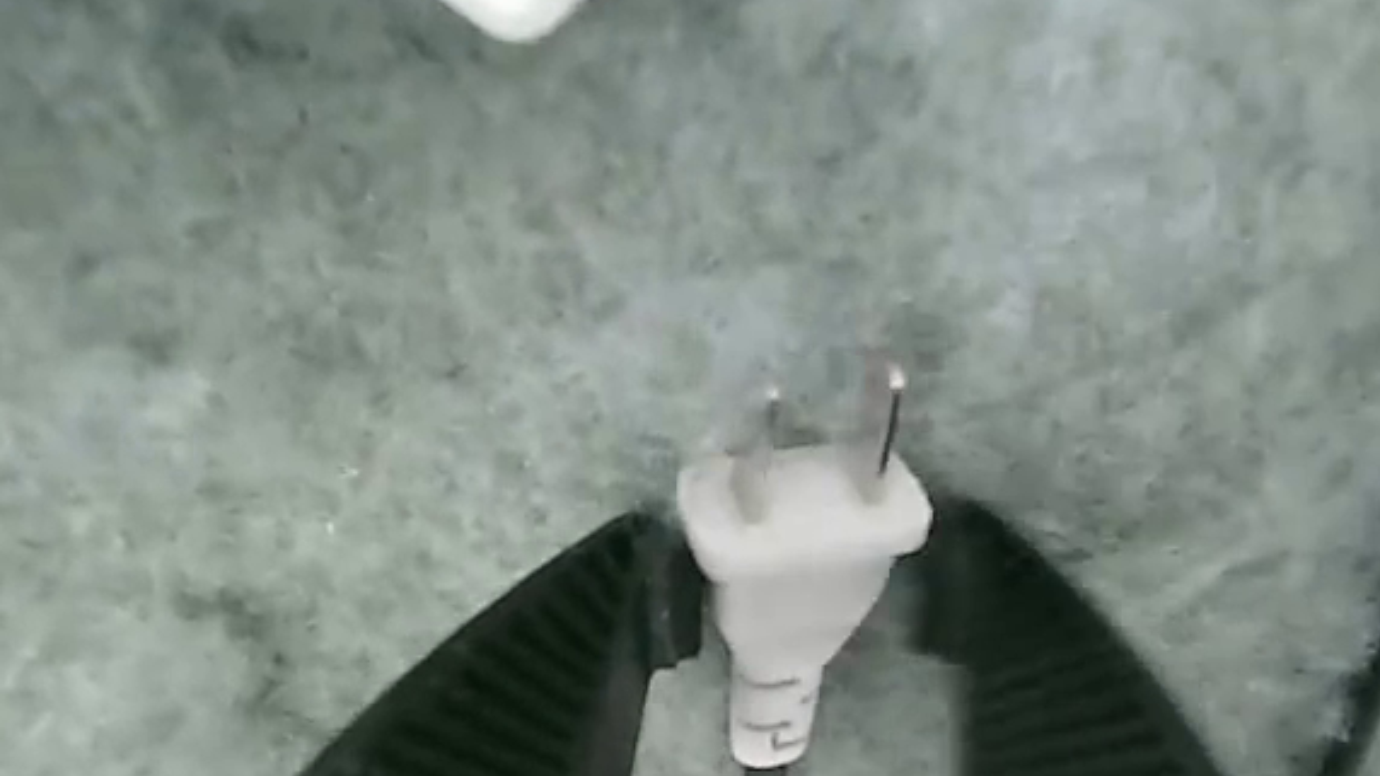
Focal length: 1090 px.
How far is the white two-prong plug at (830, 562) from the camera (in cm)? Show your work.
Actual size ≈ 2.1 cm
Endpoints: (713, 588), (921, 542)
Size in pixels = √((921 − 713)² + (588 − 542)²) = 213 px
Distance from the camera = focal length × actual size / size in pixels = 1090 × 2.1 / 213 = 10.7 cm
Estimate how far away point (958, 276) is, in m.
0.109
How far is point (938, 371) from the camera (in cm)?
11.4
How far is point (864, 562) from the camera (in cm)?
11.0
